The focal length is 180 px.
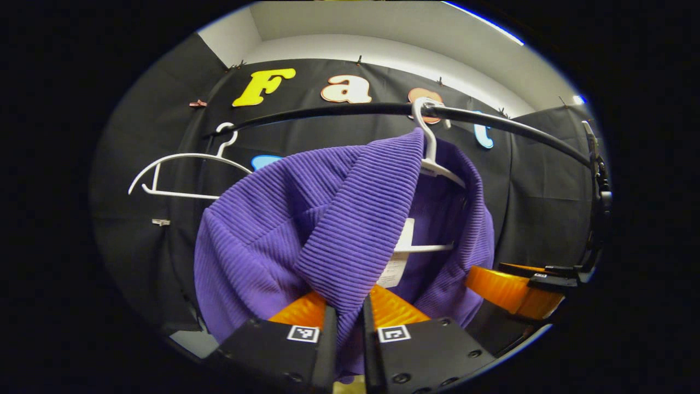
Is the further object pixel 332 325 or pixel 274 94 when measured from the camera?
pixel 274 94

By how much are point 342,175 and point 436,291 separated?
16.7 cm

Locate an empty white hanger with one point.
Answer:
[180,175]

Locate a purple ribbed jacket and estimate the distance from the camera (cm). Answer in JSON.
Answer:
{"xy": [306, 219], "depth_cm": 11.4}

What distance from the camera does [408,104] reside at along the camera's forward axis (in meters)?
0.16

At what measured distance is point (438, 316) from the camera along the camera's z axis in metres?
0.13

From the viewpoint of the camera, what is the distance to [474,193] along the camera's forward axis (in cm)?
14.4

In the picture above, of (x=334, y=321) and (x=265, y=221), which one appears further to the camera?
(x=265, y=221)

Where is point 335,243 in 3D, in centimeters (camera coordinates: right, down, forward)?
(-0.8, 2.7, 9.4)

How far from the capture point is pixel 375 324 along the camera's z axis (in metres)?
0.07

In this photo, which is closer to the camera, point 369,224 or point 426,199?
point 369,224

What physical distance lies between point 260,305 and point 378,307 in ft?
0.25

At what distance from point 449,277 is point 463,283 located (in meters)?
0.02

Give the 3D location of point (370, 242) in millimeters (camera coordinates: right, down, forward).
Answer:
(12, 27, 96)

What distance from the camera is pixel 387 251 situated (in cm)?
9.6

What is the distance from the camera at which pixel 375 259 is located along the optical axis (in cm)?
9.3

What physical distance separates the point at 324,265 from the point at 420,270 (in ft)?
0.43

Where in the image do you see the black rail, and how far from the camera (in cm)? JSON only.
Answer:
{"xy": [328, 112], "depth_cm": 19.4}

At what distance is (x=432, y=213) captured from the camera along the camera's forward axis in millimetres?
176

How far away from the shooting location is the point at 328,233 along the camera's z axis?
0.10 metres
